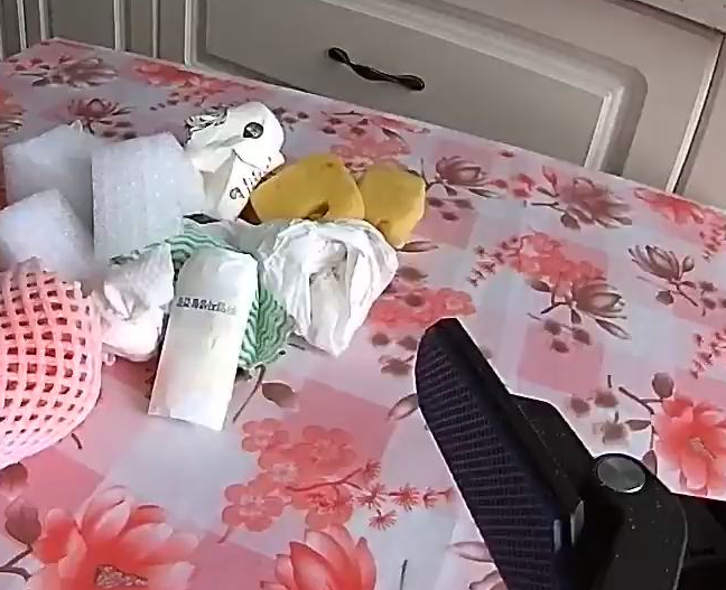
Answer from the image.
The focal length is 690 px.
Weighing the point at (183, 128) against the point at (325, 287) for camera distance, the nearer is the point at (325, 287).
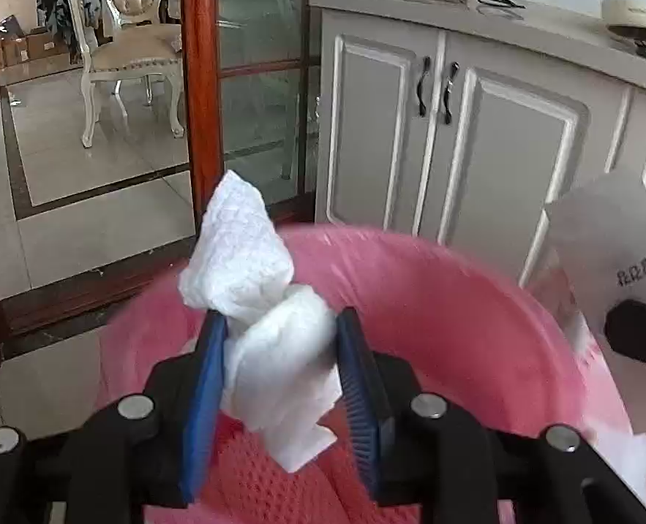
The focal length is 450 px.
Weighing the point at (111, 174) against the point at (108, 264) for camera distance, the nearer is the point at (108, 264).
